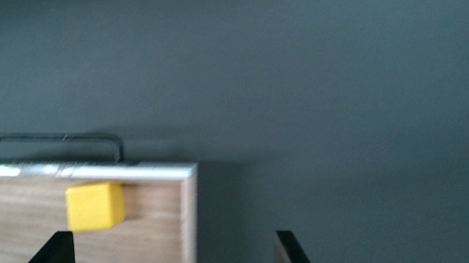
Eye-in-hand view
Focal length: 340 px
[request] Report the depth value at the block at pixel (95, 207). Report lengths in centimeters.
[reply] approx. 38.0 centimeters
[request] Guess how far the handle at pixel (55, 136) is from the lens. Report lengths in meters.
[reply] approx. 0.509 meters
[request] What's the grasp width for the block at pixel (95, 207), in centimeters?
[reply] approx. 6.5 centimeters
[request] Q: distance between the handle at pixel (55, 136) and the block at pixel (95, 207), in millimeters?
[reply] approx. 177 millimeters
